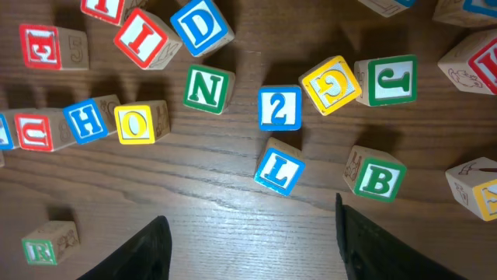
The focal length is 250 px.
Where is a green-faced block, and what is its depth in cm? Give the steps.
Pixel: (210, 86)
Edges: (204, 110), (213, 69)
Size in the image = sqrt((213 - 204)^2 + (110 - 69)^2) = 42 px
Physical size: about 3.0 cm
Depth = focal length * physical size / size in the image = 250 * 3.0 / 42 = 17.9 cm
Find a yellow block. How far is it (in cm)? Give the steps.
Pixel: (133, 115)
Edges: (131, 105), (137, 144)
Size in the image = sqrt((137 - 131)^2 + (144 - 105)^2) = 39 px
Physical size: about 3.0 cm
Depth = focal length * physical size / size in the image = 250 * 3.0 / 39 = 19.2 cm
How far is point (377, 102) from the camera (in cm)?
16.8
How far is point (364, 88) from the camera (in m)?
0.172
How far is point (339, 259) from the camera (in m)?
0.237
